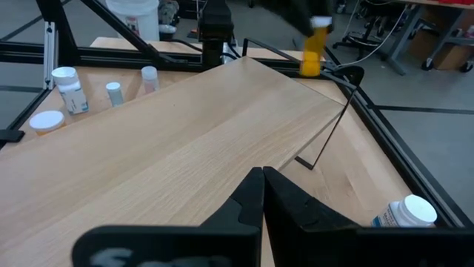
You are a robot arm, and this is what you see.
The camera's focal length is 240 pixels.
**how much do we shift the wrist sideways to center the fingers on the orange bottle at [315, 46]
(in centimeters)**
For the orange bottle at [315, 46]: 7.6 cm to the right.

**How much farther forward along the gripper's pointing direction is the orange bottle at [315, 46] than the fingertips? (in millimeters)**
About 189 mm.

